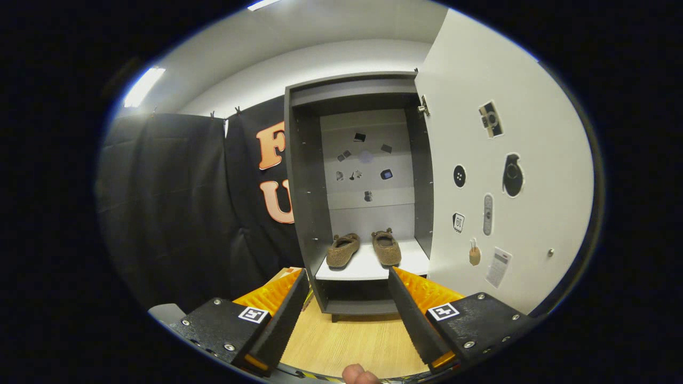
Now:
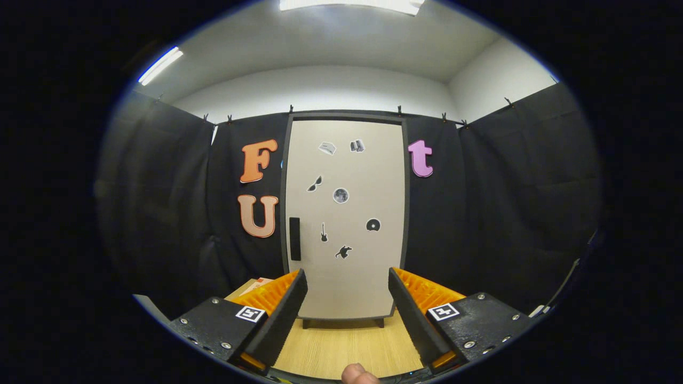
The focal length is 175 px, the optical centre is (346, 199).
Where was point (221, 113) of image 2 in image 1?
[229, 107]
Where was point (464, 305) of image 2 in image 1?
on the gripper
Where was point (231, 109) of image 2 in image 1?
[239, 100]
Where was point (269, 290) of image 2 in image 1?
on the gripper
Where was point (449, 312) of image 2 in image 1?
on the gripper
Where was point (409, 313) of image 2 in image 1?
on the gripper
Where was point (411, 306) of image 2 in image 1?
on the gripper
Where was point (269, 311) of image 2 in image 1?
on the gripper
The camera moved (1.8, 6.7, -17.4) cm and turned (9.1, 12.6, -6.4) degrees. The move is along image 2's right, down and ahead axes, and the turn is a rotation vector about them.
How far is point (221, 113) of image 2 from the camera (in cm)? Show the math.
In image 1: (229, 107)
Lens distortion: too large to triangulate
Depth ≈ 113.9 cm
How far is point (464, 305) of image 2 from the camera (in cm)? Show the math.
In image 1: it moves with the camera, so can't triangulate
Depth ≈ 6.2 cm
